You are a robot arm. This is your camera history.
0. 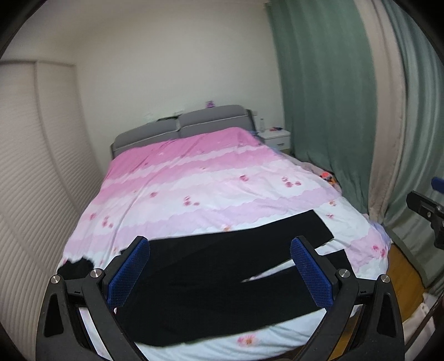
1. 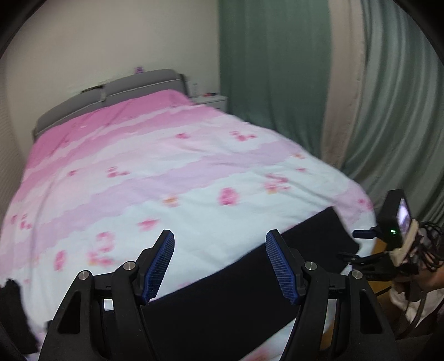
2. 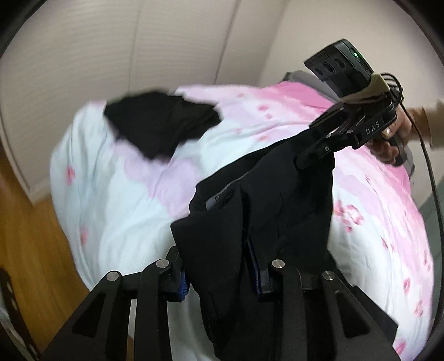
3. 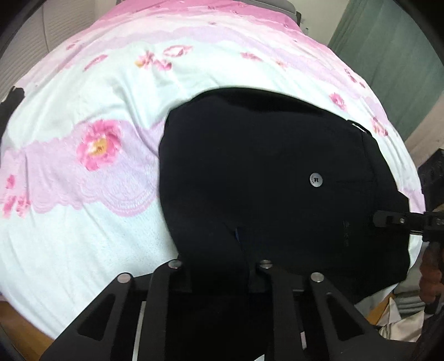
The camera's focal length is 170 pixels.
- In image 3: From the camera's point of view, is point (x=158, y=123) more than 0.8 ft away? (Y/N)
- N
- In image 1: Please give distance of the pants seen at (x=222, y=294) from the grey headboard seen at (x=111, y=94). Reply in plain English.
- Around 6 ft.
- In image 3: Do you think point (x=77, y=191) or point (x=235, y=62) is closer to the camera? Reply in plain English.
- Looks like point (x=77, y=191).
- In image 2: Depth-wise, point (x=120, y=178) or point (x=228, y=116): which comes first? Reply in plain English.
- That would be point (x=120, y=178).
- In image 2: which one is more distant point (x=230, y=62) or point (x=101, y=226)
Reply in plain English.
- Point (x=230, y=62) is further.
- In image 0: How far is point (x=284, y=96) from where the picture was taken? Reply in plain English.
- Close to 7 ft.
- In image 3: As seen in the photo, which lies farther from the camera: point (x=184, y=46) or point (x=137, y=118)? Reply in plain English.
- Farther: point (x=184, y=46)
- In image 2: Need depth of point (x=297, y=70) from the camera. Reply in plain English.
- 5 ft.
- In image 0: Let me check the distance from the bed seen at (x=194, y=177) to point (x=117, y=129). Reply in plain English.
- Best guess: 6 ft.
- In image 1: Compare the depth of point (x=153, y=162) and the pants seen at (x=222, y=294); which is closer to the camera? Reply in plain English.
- The pants seen at (x=222, y=294), it seems.
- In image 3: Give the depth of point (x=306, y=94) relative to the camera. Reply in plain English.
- Somewhere near 1 ft.
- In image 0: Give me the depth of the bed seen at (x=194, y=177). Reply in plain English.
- Looks like 4 ft.
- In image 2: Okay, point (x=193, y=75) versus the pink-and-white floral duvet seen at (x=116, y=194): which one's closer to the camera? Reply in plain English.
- It's the pink-and-white floral duvet seen at (x=116, y=194).
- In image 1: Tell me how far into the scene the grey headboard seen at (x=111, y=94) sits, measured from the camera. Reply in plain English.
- 4 ft from the camera.
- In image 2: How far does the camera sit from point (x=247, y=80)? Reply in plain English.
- Maybe 6 ft.
